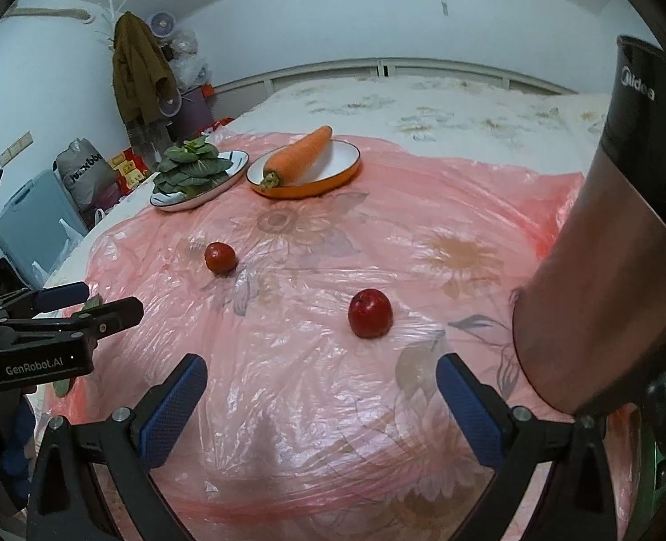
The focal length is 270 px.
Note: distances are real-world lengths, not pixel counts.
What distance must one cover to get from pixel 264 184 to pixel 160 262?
15.8cm

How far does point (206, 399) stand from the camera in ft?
0.540

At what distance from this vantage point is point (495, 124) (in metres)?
0.499

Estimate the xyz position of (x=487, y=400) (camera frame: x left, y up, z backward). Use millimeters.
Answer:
(-51, -42, -72)

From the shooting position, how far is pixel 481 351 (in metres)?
0.172

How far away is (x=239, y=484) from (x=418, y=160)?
1.363 feet

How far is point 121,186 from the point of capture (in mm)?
1261

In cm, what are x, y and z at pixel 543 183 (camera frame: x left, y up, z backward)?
(-27.5, 11.4, -26.5)

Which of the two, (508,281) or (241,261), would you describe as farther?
(241,261)

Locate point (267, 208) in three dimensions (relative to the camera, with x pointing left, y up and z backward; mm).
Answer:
(81, 78, -331)

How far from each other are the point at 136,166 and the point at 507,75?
247.8 cm

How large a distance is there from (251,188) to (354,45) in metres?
1.616

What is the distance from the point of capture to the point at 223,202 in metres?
0.349

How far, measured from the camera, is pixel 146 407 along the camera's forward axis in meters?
0.064

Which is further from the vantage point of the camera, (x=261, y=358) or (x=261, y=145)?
(x=261, y=145)

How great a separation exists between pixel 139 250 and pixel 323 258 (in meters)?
0.257

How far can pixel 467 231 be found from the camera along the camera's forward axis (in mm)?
252

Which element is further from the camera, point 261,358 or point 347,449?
point 261,358

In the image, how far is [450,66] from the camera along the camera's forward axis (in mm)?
1236

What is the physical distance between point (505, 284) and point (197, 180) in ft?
1.342

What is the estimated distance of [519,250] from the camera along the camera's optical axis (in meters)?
0.231

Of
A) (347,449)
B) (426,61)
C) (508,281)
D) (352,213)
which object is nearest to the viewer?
(347,449)

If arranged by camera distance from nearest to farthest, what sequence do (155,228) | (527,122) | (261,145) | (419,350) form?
(419,350)
(155,228)
(261,145)
(527,122)
